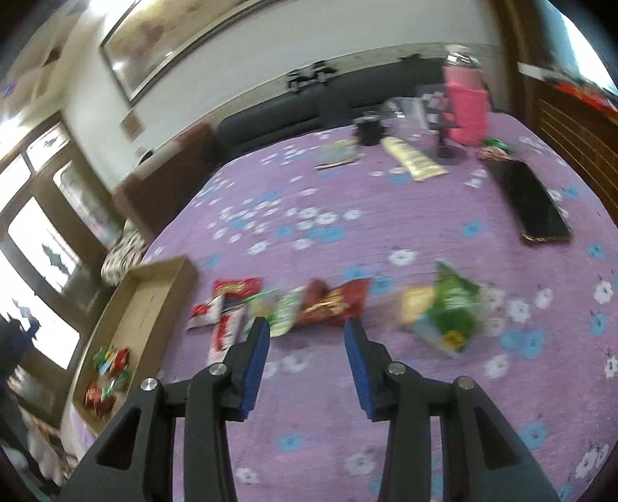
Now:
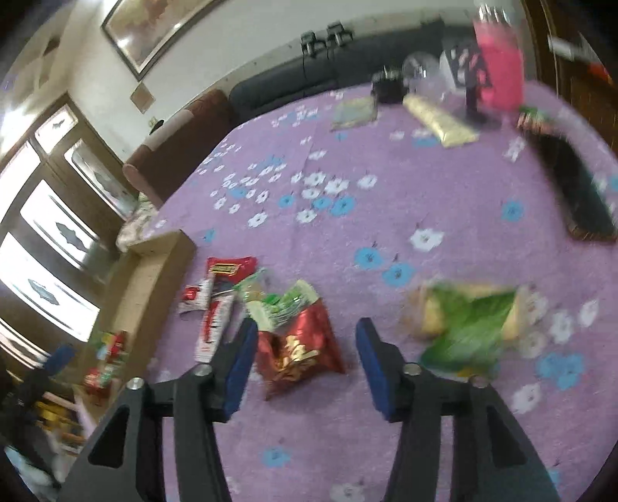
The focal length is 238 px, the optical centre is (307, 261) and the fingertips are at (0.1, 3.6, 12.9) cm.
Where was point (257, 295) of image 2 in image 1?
[263, 310]
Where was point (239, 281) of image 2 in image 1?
[246, 298]
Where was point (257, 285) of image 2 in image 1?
[263, 301]
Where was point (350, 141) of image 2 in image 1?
[336, 180]
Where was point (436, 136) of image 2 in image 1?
[410, 172]
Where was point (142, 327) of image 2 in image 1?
[149, 342]
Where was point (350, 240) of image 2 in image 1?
[340, 261]
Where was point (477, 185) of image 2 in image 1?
[444, 210]
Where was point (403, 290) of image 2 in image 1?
[385, 296]
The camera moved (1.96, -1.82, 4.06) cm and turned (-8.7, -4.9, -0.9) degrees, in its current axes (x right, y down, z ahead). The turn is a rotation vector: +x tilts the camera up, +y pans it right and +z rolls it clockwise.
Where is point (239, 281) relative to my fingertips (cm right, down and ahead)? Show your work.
Match in image 1: (246, 298)
Lens distortion: small
Corrected for the turn = (246, 298) rotated by (8.7, 4.9, 0.9) degrees = (268, 260)
Shift in x = 268 - 239 = 29 px
Pixels from centre = 268 - 307 = -39 px
Depth = (focal length · move right - pixels from centre · move ahead) / shift = (238 · 1.96 - (-39) · 4.06) / 29 = (466.48 - (-158.34)) / 29 = 624.82 / 29 = 21.5 cm
Right of the camera ≈ -6.4 cm
Down from the camera ≈ 1.9 cm
From the fingertips = (right, down, depth) - fingertips = (-6.4, 1.9, 21.5) - (0.1, 3.6, 12.9) = (-6.5, -1.7, 8.6) cm
If I closed now, would that point be between the fingertips? no
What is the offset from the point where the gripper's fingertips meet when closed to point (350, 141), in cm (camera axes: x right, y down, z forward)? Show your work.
Match in image 1: (336, 180)
Lens distortion: too large to triangulate
Depth ≈ 29.3 cm
Right of the camera ≈ 5.9 cm
Down from the camera ≈ -16.4 cm
From the fingertips = (right, down, depth) - fingertips = (5.9, -16.4, 29.3) - (0.1, 3.6, 12.9) = (5.8, -20.0, 16.4) cm
If I closed now, would that point be between the fingertips? no
